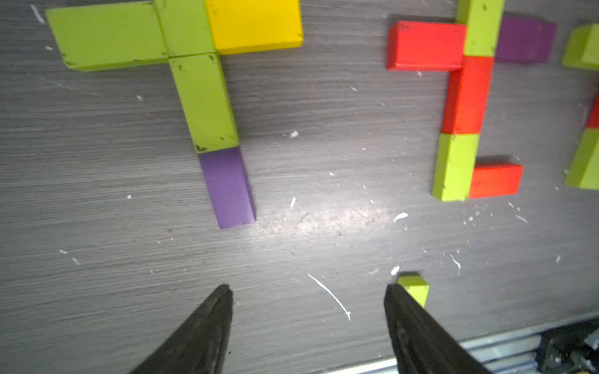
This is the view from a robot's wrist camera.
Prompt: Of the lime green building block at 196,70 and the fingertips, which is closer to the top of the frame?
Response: The lime green building block at 196,70

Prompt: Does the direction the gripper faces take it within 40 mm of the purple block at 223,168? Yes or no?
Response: No

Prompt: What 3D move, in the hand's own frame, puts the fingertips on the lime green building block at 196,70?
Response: Left: 75 mm, up: 86 mm and forward: 98 mm

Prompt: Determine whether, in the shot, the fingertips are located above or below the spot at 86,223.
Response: Below

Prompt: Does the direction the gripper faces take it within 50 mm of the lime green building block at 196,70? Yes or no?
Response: No

